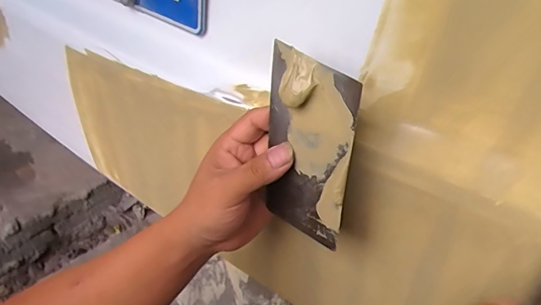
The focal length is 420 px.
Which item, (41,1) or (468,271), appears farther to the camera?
(41,1)

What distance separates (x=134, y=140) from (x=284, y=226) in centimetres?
22.5

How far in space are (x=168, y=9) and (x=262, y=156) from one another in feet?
0.604

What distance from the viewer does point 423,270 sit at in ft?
1.043

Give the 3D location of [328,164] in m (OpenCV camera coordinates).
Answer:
(0.039, 0.008, 0.286)

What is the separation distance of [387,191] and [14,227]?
3.924 feet

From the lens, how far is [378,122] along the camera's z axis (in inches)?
11.59

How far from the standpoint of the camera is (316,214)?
30.9cm

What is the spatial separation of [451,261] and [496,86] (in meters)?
0.126

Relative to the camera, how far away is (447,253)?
29.8 centimetres

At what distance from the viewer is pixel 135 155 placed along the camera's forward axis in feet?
1.712

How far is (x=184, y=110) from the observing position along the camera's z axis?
395 mm

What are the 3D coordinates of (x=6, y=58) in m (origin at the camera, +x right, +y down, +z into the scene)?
(-0.373, -0.133, 0.593)

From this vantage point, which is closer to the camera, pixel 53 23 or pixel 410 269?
pixel 410 269

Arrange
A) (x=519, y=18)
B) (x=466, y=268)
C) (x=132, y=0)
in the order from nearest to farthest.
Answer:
(x=519, y=18), (x=466, y=268), (x=132, y=0)

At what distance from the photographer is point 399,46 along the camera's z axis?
0.904ft

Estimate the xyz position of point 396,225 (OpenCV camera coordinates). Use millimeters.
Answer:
(95, 55, 315)

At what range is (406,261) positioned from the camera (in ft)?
1.068

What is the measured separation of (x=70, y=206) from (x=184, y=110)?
1045 mm

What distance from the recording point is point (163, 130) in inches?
17.93

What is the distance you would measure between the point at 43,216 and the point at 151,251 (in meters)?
1.038

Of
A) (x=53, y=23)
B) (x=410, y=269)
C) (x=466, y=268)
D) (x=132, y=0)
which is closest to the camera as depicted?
(x=466, y=268)

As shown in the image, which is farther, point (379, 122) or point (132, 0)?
point (132, 0)
